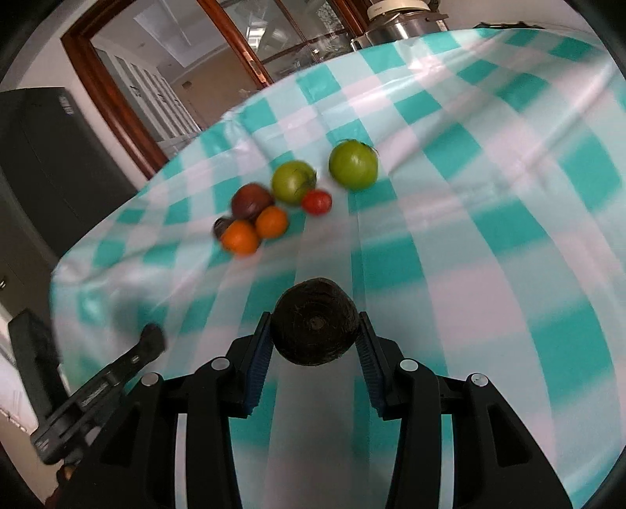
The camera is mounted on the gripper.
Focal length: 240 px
Between the spot at (411, 206) and the spot at (458, 228), the one more in the foreground is the spot at (458, 228).
The spot at (457, 361) has a depth from the camera of 10.9 cm.
Of the pair the spot at (283, 195) and the spot at (349, 142), the one farther out is the spot at (283, 195).
